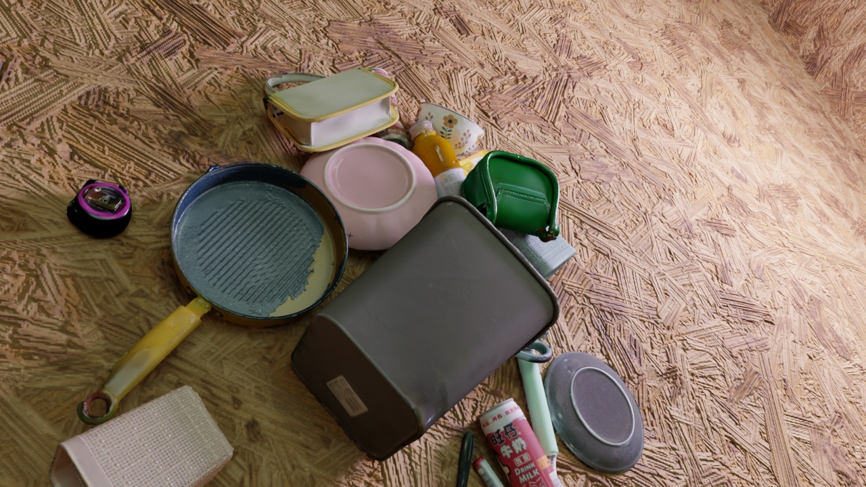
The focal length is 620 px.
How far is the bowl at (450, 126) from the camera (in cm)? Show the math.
Edge pixels: (420, 103), (475, 147)
Physical size: about 11.3 cm
Size in pixels = sqrt((475 - 420)^2 + (147 - 103)^2) = 70 px
Distance = focal length * physical size / size in pixels = 620 * 11.3 / 70 = 100.1 cm
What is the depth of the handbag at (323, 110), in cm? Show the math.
Edge pixels: (264, 100), (398, 89)
Physical size: about 19.2 cm
Size in pixels = sqrt((398 - 264)^2 + (100 - 89)^2) = 134 px
Distance = focal length * physical size / size in pixels = 620 * 19.2 / 134 = 88.8 cm
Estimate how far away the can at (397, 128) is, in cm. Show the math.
Edge pixels: (375, 67), (397, 144)
Physical size: about 12.4 cm
Size in pixels = sqrt((397 - 375)^2 + (144 - 67)^2) = 80 px
Distance = focal length * physical size / size in pixels = 620 * 12.4 / 80 = 96.1 cm
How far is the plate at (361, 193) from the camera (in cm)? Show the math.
Edge pixels: (323, 152), (387, 249)
Physical size: about 15.6 cm
Size in pixels = sqrt((387 - 323)^2 + (249 - 152)^2) = 116 px
Distance = focal length * physical size / size in pixels = 620 * 15.6 / 116 = 83.4 cm
